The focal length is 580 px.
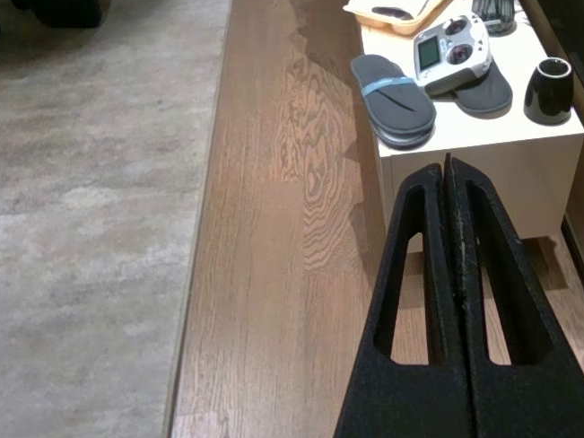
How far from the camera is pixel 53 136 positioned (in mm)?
1838

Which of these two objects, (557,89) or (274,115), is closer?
(557,89)

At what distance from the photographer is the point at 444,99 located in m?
1.071

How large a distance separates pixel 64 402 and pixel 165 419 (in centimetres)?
22.1

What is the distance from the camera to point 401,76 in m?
1.099

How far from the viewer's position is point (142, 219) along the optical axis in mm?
1557

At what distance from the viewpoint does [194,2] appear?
7.405ft

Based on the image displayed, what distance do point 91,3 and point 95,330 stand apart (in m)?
1.304

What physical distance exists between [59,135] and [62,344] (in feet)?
2.411

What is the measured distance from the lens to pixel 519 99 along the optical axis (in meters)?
1.044

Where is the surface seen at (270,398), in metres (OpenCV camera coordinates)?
(-0.042, 0.358, 1.182)

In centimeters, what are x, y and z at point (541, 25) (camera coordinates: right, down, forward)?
(58.1, -45.8, 126.7)

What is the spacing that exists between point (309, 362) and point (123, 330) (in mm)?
424

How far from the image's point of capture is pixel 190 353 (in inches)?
50.56

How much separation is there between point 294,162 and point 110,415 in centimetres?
75.8

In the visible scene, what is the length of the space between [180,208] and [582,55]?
1036 mm

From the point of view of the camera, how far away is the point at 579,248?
1.202m

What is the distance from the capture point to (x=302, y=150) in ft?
5.371

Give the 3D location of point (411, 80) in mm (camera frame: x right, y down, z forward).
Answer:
(225, -267, 1079)

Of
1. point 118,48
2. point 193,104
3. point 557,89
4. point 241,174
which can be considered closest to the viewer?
point 557,89

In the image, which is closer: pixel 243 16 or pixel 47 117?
pixel 47 117

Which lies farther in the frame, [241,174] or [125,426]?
[241,174]

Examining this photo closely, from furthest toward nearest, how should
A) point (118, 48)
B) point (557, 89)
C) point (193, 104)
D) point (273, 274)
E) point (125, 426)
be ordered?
1. point (118, 48)
2. point (193, 104)
3. point (273, 274)
4. point (125, 426)
5. point (557, 89)
